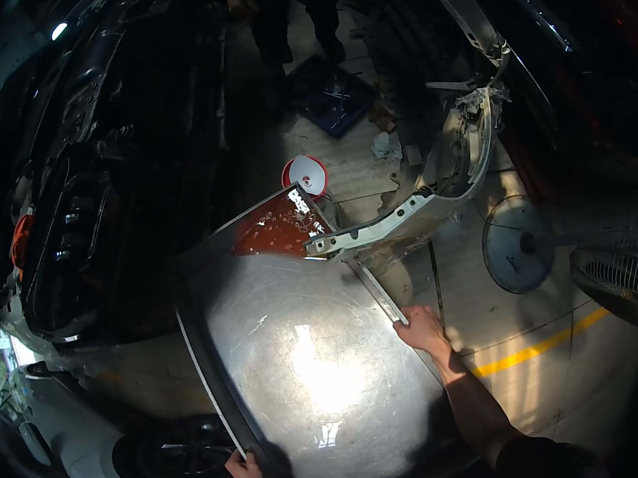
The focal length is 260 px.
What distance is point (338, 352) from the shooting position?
55.7cm

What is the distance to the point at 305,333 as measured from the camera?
589 mm

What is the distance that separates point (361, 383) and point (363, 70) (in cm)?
135.9

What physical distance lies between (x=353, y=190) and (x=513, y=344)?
1.112 m

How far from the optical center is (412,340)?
0.414 metres

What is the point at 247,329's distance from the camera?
618mm

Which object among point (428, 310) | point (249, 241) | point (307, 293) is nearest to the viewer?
point (428, 310)

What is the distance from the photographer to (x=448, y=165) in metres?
0.695

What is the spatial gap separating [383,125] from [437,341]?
0.969 metres

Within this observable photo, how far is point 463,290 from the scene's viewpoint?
984 millimetres

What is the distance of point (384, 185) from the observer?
1.089 metres

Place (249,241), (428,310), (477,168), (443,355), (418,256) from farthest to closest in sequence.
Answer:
(418,256)
(249,241)
(477,168)
(428,310)
(443,355)

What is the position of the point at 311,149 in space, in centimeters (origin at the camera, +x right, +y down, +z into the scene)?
(-4.0, -42.6, 116.0)

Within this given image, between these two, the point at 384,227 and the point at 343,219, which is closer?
the point at 384,227

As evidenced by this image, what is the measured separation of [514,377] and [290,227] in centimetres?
131.4

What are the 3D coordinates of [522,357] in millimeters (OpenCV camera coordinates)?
(1025, 610, 880)

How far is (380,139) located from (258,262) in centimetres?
79.1

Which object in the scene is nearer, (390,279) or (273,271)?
(273,271)

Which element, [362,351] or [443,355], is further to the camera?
[362,351]

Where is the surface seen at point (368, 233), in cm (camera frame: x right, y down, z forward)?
(8.6, -1.0, 44.0)

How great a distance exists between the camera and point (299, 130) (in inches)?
46.45

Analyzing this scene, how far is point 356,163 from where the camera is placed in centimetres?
113.0

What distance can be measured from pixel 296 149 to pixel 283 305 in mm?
815
